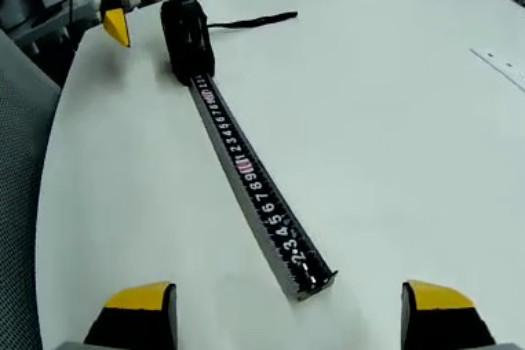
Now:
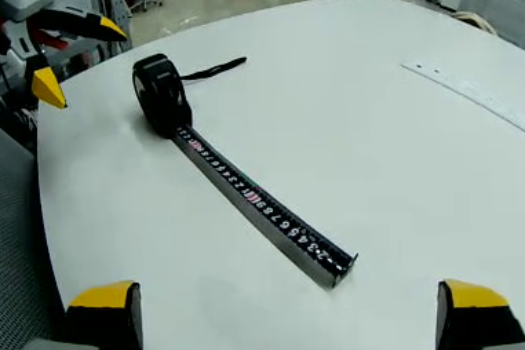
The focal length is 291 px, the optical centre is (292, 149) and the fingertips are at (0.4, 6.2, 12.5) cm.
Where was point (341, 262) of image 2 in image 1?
[317, 273]
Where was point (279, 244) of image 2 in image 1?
[255, 231]
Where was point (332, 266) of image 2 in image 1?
[305, 276]
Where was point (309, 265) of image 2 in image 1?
[278, 268]
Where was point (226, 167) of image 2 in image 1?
[230, 125]
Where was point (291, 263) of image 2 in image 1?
[263, 259]
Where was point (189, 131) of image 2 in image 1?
[207, 80]
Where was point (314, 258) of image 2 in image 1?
[287, 260]
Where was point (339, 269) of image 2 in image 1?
[313, 281]
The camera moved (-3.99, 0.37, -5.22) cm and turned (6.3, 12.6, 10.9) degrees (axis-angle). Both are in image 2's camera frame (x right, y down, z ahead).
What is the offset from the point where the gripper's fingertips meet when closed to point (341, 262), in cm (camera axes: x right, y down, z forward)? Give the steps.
Same point in image 1: (317, 273)
Lens distortion: small
With the camera's turn undone = (317, 273) rotated by (-6.3, -12.6, -10.9) degrees = (280, 311)
Parallax in x = 280 - 341 = -61 px
Pixels from centre = 280 - 292 = -12 px
Depth = (focal length * move right - pixels from centre * move ahead) / parallax = (291 * (-3.99) - (-12) * (-5.22)) / (-61) = (-1161.09 - 62.64) / (-61) = -1223.73 / (-61) = 20.1 cm
Right of the camera: about 3.6 cm
Down from the camera: about 8.3 cm
Offset = (right, down, depth) - fingertips = (3.6, 8.3, 20.1) - (0.4, 6.2, 12.5) = (3.2, 2.1, 7.6) cm
Between the fingers? no
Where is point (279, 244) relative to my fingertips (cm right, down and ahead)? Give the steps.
Same point in image 1: (255, 231)
Lens distortion: small
With the camera's turn undone = (255, 231) rotated by (-6.3, -12.6, -10.9) degrees = (206, 284)
Parallax in x = 206 - 279 = -73 px
Pixels from centre = 206 - 292 = -86 px
Depth = (focal length * move right - pixels from centre * move ahead) / parallax = (291 * (-3.99) - (-86) * (-5.22)) / (-73) = (-1161.09 - 448.92) / (-73) = -1610.01 / (-73) = 22.1 cm
Right of the camera: about -1.0 cm
Down from the camera: about 7.5 cm
Offset = (right, down, depth) - fingertips = (-1.0, 7.5, 22.1) - (0.4, 6.2, 12.5) = (-1.4, 1.3, 9.6) cm
Between the fingers? no
